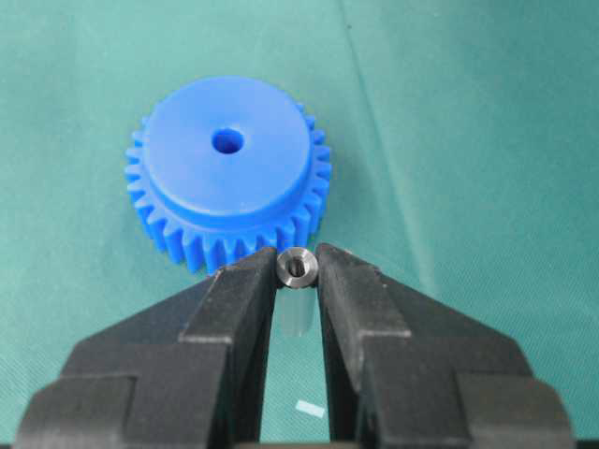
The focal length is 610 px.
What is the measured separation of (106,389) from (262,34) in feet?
0.805

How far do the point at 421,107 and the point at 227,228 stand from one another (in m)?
0.131

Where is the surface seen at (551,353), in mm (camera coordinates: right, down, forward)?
(100, 47, 237)

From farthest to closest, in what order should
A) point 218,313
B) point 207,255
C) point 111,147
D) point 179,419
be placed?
point 111,147
point 207,255
point 218,313
point 179,419

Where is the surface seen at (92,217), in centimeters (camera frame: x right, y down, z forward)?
(-8.5, -0.7, 25.5)

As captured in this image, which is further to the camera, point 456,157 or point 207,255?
point 456,157

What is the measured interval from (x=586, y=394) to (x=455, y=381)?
0.180 metres

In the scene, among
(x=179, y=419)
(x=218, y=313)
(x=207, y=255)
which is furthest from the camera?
(x=207, y=255)

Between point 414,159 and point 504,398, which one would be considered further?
point 414,159

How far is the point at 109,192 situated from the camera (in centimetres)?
26.0

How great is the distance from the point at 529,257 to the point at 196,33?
0.604ft

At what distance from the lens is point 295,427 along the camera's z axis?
0.730ft

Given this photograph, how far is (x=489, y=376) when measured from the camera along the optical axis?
8.0 cm

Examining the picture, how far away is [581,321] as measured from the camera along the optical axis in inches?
9.53

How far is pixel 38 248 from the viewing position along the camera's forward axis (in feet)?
0.821

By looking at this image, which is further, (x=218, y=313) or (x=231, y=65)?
(x=231, y=65)

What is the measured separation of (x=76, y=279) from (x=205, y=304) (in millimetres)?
159

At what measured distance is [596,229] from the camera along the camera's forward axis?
26.1 cm

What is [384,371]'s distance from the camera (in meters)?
0.081

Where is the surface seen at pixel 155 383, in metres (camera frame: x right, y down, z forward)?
(-0.018, 0.019, 0.078)

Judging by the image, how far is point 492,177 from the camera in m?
0.269

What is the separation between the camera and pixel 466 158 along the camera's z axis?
27.2 centimetres

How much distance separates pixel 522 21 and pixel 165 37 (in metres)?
0.175
